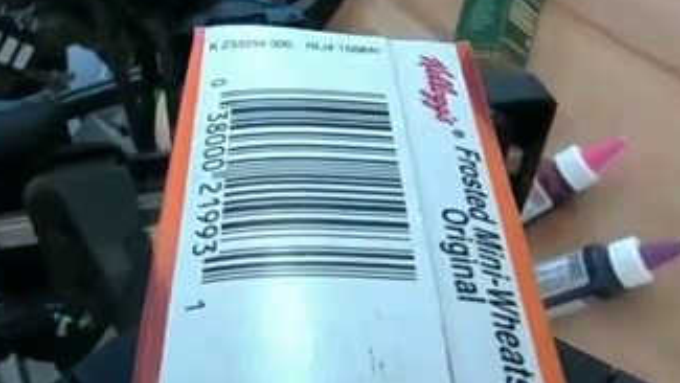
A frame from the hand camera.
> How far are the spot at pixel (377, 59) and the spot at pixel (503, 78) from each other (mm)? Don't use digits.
one hundred twenty millimetres
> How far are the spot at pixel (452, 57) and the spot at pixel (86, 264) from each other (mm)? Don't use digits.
one hundred thirteen millimetres
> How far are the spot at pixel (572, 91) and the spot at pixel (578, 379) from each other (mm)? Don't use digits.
four hundred forty-seven millimetres
